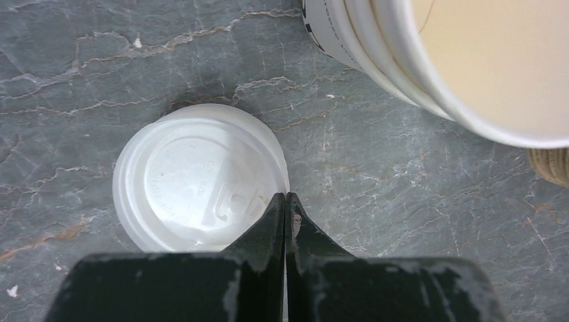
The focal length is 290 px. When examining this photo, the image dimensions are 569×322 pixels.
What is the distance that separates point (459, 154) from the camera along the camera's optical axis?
229mm

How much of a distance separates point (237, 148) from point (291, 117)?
0.188ft

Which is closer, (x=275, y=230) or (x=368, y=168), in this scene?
(x=275, y=230)

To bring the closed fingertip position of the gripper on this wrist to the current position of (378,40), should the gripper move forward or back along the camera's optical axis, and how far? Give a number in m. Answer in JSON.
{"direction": "back", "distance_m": 0.086}

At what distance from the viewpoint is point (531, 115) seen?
0.063m

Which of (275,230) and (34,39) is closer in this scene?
(275,230)

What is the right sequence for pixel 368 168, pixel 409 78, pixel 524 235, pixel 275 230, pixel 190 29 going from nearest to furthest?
pixel 409 78, pixel 275 230, pixel 190 29, pixel 368 168, pixel 524 235

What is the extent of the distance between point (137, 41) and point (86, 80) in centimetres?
4.0

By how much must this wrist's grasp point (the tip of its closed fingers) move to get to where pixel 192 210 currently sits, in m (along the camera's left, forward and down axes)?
(0.052, 0.013, 0.009)

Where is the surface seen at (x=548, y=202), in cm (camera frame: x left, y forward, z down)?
(-23.5, 26.1, 3.7)

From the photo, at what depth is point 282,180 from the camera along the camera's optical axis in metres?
0.164

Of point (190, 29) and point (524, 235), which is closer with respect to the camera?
point (190, 29)

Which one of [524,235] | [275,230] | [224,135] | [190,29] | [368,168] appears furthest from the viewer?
[524,235]

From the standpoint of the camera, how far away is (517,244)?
0.897ft

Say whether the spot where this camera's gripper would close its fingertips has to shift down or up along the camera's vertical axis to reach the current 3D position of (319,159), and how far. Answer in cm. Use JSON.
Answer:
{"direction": "up", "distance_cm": 2.1}

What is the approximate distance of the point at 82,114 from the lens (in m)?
0.178

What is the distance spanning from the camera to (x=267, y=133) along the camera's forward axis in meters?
0.180

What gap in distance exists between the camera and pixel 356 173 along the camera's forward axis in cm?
22.1

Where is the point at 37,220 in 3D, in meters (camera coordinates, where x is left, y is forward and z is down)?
(0.173, 0.197, 0.040)

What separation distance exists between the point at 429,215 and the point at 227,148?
0.185 m

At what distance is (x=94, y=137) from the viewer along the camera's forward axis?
0.184 metres

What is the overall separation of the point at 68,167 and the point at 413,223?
26.1 centimetres

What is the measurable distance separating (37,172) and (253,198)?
0.479 ft

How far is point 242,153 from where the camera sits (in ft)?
0.512

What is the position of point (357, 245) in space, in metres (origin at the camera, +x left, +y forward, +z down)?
(-0.058, 0.245, 0.071)

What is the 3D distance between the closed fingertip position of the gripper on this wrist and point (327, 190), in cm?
7.9

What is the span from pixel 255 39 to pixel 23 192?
0.596ft
